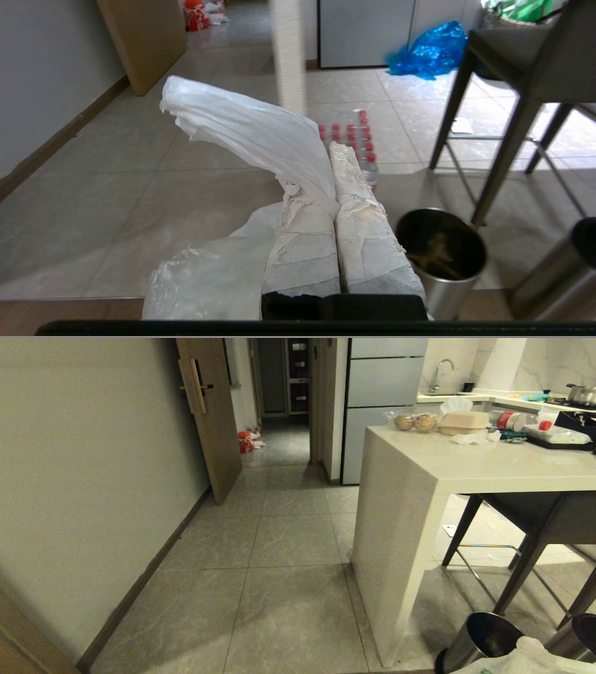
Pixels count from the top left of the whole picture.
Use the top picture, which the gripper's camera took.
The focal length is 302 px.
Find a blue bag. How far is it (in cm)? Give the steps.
Position in the image: (429, 52)
Edge pixels: (420, 36), (437, 76)
Apparent span = √((437 - 420)² + (76 - 36)²) = 43 px
Actual span ≈ 31.1 cm
Distance from the camera = focal length × actual span / apparent span = 302 × 31.1 / 43 = 218.4 cm
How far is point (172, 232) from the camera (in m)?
1.107
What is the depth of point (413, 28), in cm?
209.8
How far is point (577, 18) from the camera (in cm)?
55.4
